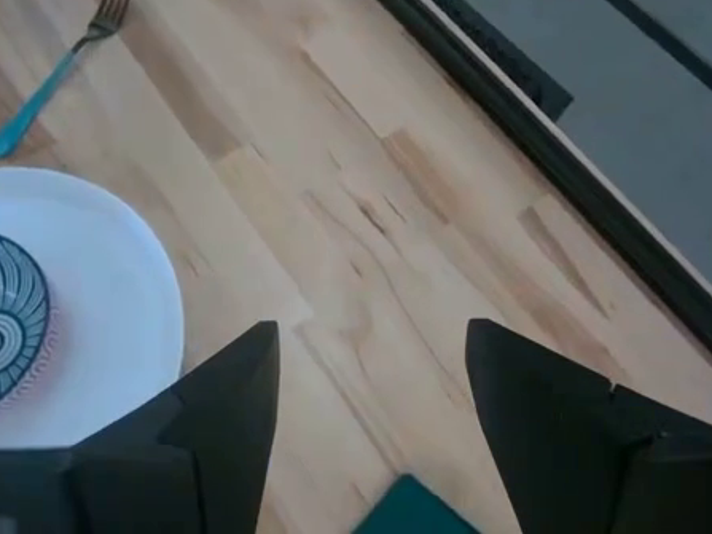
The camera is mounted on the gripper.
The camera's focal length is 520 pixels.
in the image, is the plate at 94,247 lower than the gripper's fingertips No.
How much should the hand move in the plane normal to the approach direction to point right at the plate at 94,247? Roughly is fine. Go 18 cm to the left and 7 cm down.
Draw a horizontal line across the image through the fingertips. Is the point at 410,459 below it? Yes.
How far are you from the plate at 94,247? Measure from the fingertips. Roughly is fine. Around 32 cm to the plate at 94,247.
